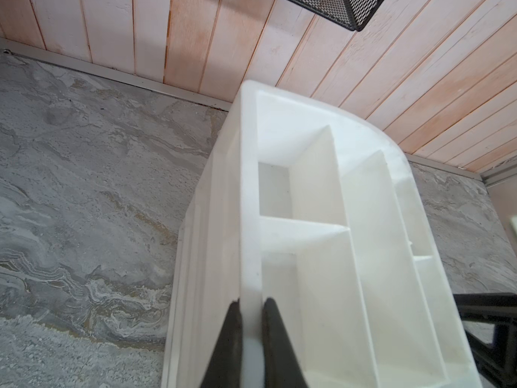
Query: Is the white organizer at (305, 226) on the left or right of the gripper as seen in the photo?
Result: Right
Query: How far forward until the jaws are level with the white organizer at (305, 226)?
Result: About 0.055 metres
